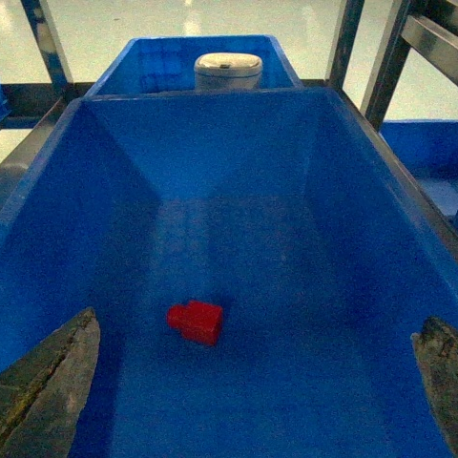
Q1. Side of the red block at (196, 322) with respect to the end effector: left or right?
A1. Left

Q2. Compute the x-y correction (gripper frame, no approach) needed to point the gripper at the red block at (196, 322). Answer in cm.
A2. 4.2 cm left; 21.0 cm down

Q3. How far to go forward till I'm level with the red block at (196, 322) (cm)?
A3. 22.5 cm

